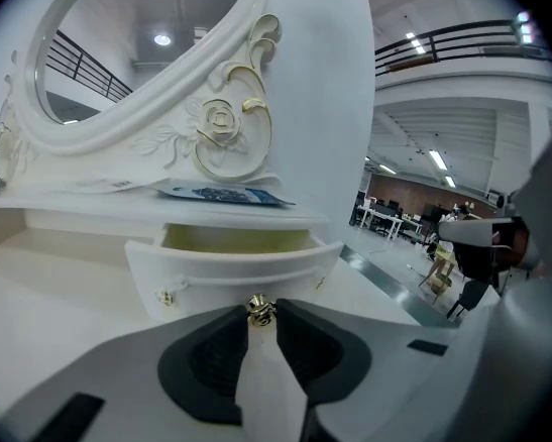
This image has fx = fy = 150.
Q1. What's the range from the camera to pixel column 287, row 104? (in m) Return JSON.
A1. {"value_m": 0.265}

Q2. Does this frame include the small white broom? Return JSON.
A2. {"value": false}

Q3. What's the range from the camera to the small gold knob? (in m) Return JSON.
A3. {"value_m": 0.097}

